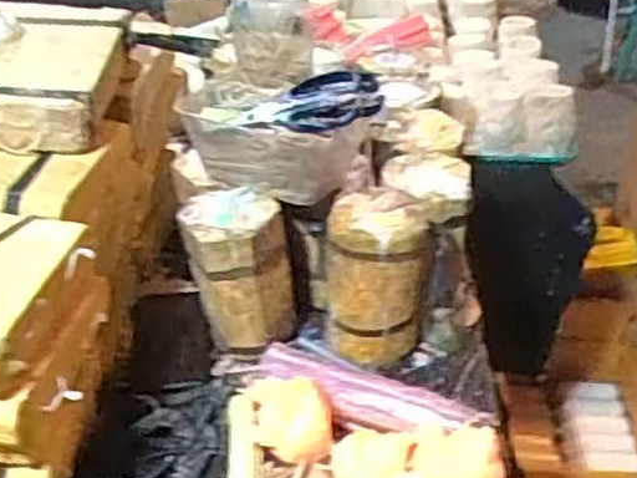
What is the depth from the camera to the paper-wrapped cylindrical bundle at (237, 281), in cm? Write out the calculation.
Edge pixels: (215, 190), (256, 354)
Physical size across the view ~ 16.4 cm
Apparent size = sqrt((256 - 215)**2 + (354 - 190)**2) = 169 px
Focal length ~ 840 px
Distance from the camera = focal length * physical size / apparent size = 840 * 16.4 / 169 = 81.5 cm
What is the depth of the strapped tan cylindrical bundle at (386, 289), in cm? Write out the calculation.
Edge pixels: (381, 187), (371, 368)
Physical size across the view ~ 17.6 cm
Apparent size = sqrt((381 - 371)**2 + (368 - 187)**2) = 181 px
Distance from the camera = focal length * physical size / apparent size = 840 * 17.6 / 181 = 81.7 cm
